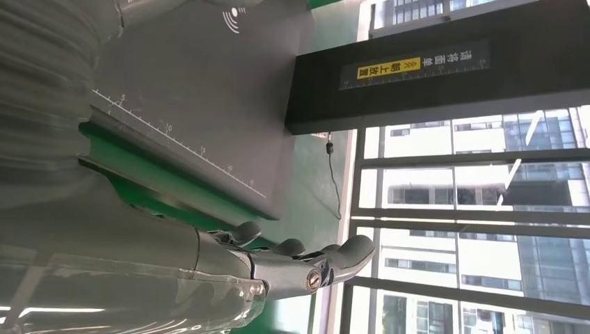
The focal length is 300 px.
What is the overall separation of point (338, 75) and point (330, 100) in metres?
0.044

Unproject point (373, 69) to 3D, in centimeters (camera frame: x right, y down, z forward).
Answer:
(11.6, -15.0, 43.9)

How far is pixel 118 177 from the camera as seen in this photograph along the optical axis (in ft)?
0.894

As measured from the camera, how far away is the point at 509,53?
361 mm

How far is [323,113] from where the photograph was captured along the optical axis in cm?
45.0

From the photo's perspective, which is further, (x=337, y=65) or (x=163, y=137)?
(x=337, y=65)

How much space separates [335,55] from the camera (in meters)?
0.478

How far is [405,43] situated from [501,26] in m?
0.117

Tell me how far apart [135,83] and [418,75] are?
34.5 cm

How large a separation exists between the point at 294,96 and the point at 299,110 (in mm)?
32

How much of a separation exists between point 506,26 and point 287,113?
311 millimetres

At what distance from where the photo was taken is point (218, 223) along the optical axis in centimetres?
38.8

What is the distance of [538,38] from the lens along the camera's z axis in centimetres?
35.1

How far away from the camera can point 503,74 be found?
35.6 cm

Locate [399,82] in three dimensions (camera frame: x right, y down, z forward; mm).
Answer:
(146, -123, 415)

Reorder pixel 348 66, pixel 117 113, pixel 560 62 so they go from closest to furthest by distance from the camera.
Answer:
1. pixel 117 113
2. pixel 560 62
3. pixel 348 66

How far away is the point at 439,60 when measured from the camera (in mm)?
399

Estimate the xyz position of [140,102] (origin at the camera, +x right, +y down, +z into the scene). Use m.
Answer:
(-0.133, -0.059, 0.258)

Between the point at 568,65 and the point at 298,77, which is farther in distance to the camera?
the point at 298,77

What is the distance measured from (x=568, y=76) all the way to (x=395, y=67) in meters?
0.190

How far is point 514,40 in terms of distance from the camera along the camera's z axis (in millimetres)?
364

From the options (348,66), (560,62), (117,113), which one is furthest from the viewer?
(348,66)

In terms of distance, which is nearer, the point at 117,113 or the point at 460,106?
the point at 117,113
